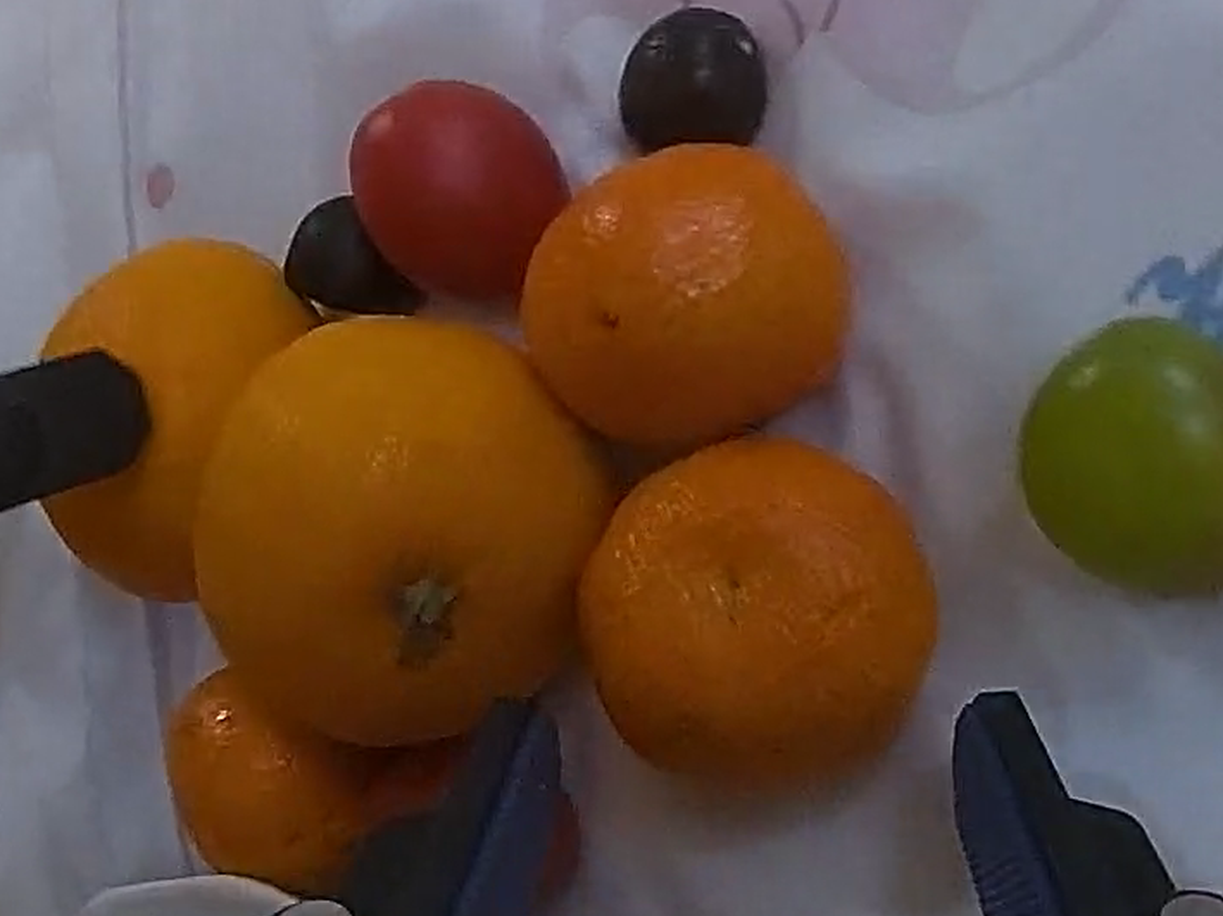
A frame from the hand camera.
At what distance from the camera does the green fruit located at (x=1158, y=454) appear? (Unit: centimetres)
Approximately 10.6cm.
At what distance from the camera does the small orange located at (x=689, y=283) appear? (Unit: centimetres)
Approximately 12.7cm.
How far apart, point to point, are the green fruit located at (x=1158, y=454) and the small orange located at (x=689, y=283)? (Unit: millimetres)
I get 58mm.
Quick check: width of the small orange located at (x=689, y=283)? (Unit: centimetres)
Somewhere near 4.1cm.
